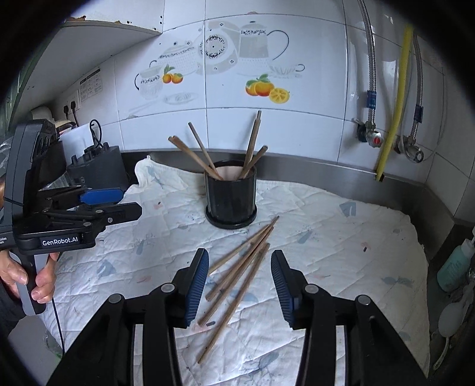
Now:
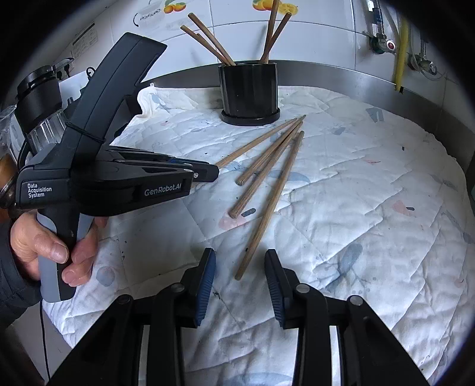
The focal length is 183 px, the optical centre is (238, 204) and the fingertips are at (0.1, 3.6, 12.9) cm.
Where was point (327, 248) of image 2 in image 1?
[255, 353]
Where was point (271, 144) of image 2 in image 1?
[239, 258]
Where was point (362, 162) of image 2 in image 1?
[312, 278]
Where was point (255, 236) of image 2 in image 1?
[212, 340]
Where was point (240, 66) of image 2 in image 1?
[221, 181]
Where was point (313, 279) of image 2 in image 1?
[242, 369]
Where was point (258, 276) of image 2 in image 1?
[209, 363]
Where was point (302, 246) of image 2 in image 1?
[239, 349]
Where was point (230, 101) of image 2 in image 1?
[212, 205]
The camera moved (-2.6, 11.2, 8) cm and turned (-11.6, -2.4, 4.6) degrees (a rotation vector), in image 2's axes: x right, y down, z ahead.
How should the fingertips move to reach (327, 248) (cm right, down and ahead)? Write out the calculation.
Match in image 1: (255, 353)
Lens distortion: large, but it has little effect on this depth
With the camera's turn undone = (255, 353) rotated by (11.6, 2.4, -4.6) degrees = (269, 298)
Disparity in x = 269 − 327 = -58 px
Pixels from centre = 269 − 238 = 31 px
Depth = (focal length × move right − pixels from centre × move ahead) / disparity = (183 × (-2.6) − 31 × 8) / (-58) = (-475.8 − 248) / (-58) = -723.8 / (-58) = 12.5 cm
Right of the camera ≈ 6.8 cm
Down from the camera ≈ 3.4 cm
Offset = (right, down, depth) − fingertips = (6.8, 3.4, 12.5) − (0.1, 3.6, 12.9) = (6.7, -0.2, -0.4) cm
Is that point where the fingertips would close? no
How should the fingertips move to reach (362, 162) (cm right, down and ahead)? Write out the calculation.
Match in image 1: (312, 278)
Lens distortion: too large to triangulate
Depth by eye ≈ 19.8 cm
Right of the camera ≈ 16.6 cm
Down from the camera ≈ -5.7 cm
Offset = (right, down, depth) − fingertips = (16.6, -5.7, 19.8) − (0.1, 3.6, 12.9) = (16.5, -9.3, 6.9) cm
Is that point where the fingertips would close? no
